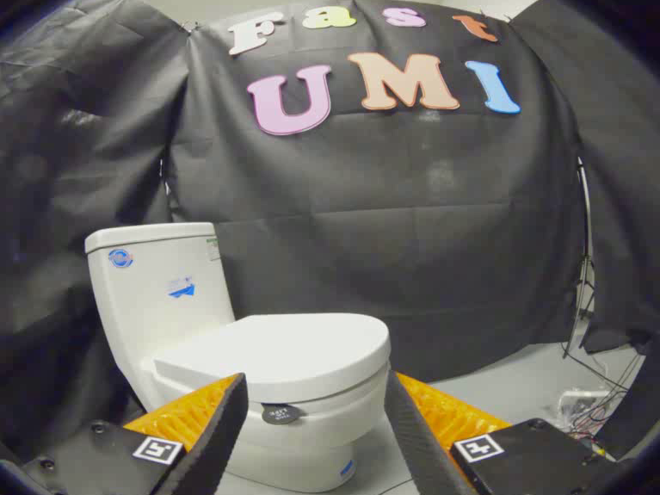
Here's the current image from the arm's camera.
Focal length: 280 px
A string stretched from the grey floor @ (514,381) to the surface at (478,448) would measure 940 mm.
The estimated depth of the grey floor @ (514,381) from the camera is 682 mm.
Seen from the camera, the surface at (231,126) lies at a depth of 859 mm.
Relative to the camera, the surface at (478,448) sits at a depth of 58 mm.
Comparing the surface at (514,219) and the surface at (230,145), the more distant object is the surface at (230,145).
